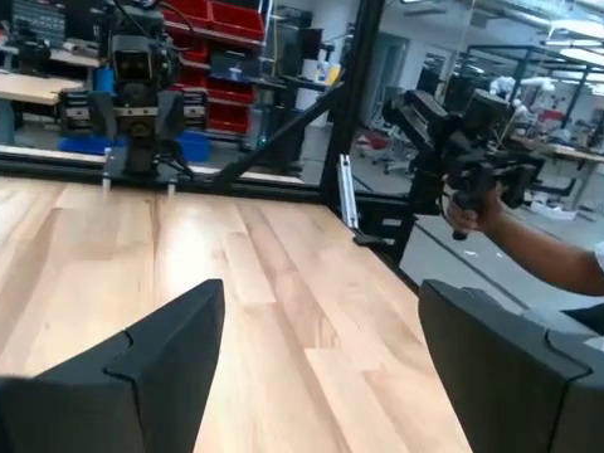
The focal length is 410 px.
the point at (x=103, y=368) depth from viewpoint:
6.0 centimetres
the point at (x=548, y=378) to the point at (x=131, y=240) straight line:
53.1 centimetres
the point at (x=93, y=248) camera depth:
48.6 centimetres
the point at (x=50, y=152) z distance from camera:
75.0 centimetres
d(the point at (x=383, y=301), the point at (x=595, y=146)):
573.9 centimetres
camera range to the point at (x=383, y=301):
53.0 centimetres
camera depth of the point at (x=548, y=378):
6.3 centimetres
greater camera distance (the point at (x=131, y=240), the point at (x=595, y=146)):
The point at (x=595, y=146)
